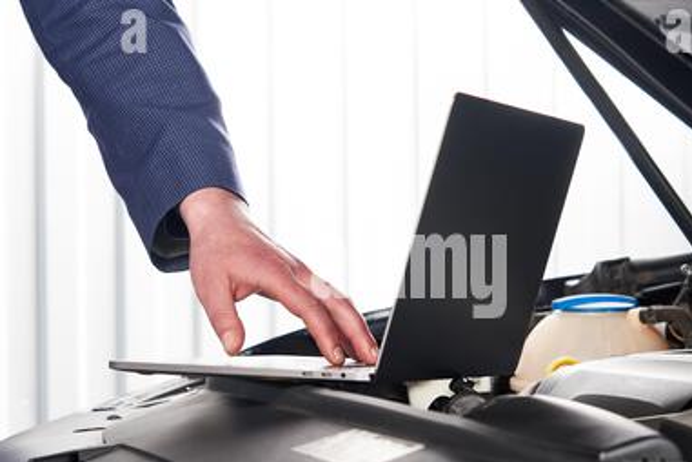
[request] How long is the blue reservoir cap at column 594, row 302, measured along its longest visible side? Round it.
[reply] 10 cm
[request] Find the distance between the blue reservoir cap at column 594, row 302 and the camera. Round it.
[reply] 160 cm
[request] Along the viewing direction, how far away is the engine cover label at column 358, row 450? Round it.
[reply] 107 cm
